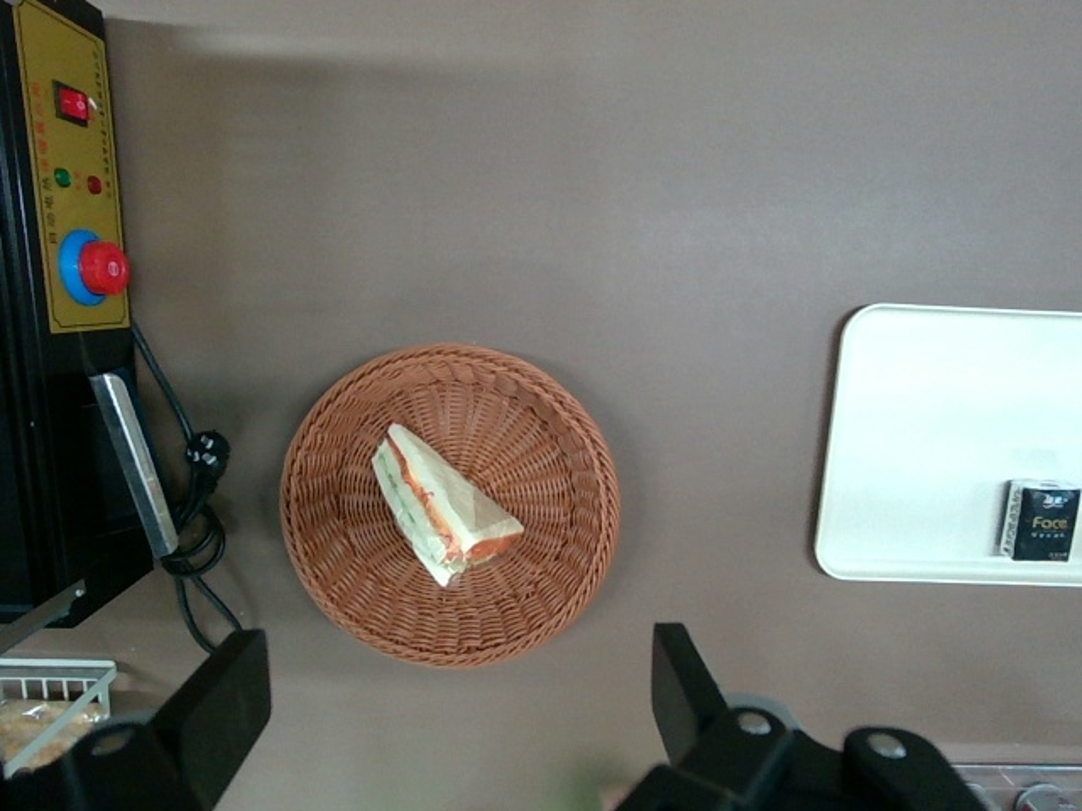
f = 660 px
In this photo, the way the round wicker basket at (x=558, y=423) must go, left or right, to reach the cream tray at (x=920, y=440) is right.
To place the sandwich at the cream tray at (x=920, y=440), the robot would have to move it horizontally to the right in the image.
